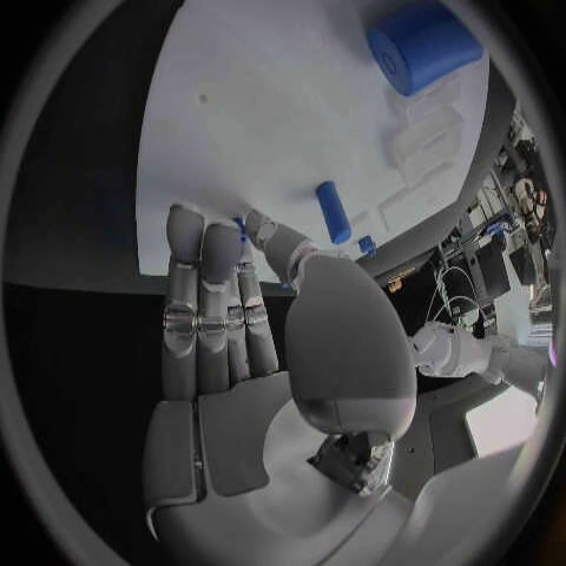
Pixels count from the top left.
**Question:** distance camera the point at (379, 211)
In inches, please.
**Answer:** 6.9 inches

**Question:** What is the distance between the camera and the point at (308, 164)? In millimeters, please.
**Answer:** 102 millimeters

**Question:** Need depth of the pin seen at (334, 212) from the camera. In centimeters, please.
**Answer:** 10.1 centimeters

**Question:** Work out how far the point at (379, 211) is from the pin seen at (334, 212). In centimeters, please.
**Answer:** 12.5 centimeters

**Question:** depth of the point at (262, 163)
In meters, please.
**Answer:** 0.093 meters

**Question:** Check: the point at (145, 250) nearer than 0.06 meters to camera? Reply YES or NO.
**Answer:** NO

